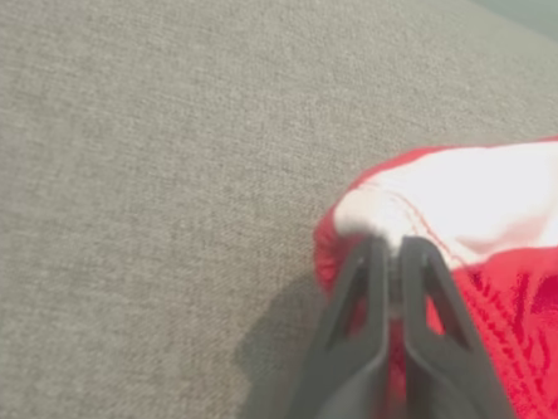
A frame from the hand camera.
Prompt: does the spot at (524,0) sit closer to the lens than the spot at (94,223) does
(Y/N)
Response: N.

Prompt: The spot at (160,8) vs the spot at (483,410): is the first one nearer the camera? (Y/N)
Response: N.

Prompt: When you look at this picture and think about how far things are from the camera, which would you say is nearer, the spot at (209,273) or the spot at (489,81)?
Response: The nearer one is the spot at (209,273).

Prompt: Report the depth value at the spot at (57,117).
Response: That's 154 mm.

